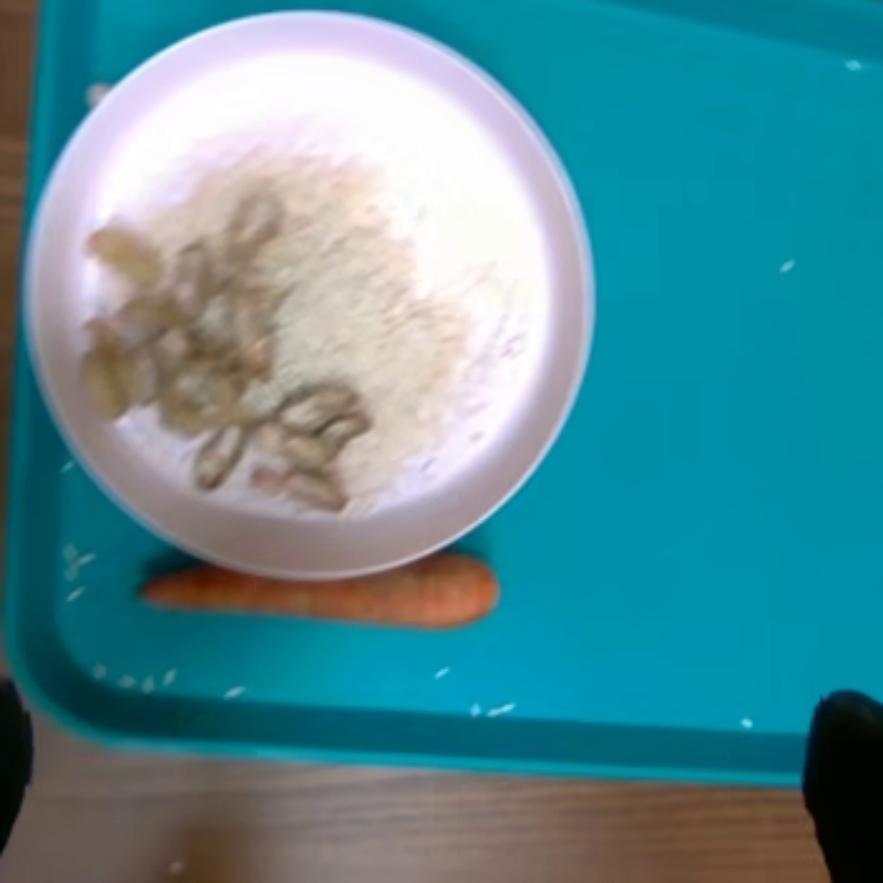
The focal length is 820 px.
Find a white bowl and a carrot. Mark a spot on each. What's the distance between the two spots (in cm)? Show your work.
White bowl: pixel (343, 66), depth ≈ 27.1 cm
Carrot: pixel (436, 592), depth ≈ 29.2 cm
Gap across the image ≈ 18.2 cm
Depth gap = 29.2 - 27.1 = 2.1 cm
Straight-line distance = √(gap across the image² + depth gap²) = √(18.2² + 2.1²) = 18.3 cm
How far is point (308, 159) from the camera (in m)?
0.28
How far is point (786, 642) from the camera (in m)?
0.34
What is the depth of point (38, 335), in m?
0.26
